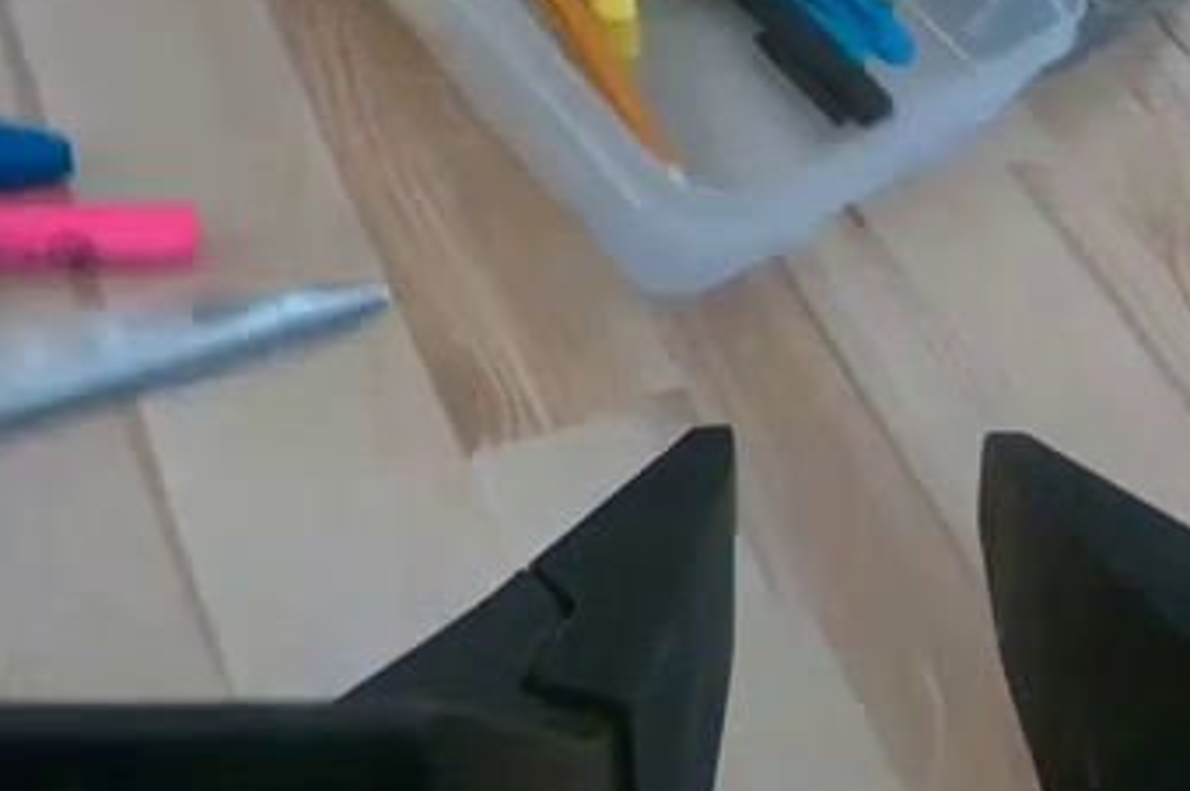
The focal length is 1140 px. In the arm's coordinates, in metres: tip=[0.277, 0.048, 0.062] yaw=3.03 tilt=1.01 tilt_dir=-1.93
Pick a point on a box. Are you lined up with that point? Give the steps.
Box: at (680, 26)
Where the gripper would land if lowered vertically: (618, 700)
Offset right in the picture: about 0.004 m
Offset up in the picture: about 0.154 m
Picture right, in the arm's axes = (cos(yaw), sin(yaw)) = (cos(3.03), sin(3.03)) = (-0.994, 0.111)
Picture up, in the arm's axes = (-sin(yaw), cos(yaw)) = (-0.111, -0.994)
Move = offset right * picture right + offset up * picture up = 0.004 * (-0.994, 0.111) + 0.154 * (-0.111, -0.994) = (-0.021, -0.153) m
Target = tip + move = (0.277, 0.048) + (-0.021, -0.153) = (0.256, -0.105) m
Length of the move = sqrt((-0.021)^2 + (-0.153)^2) = 0.154 m
Lined up (within 0.02 m)? 0.154 >= 0.02, so no
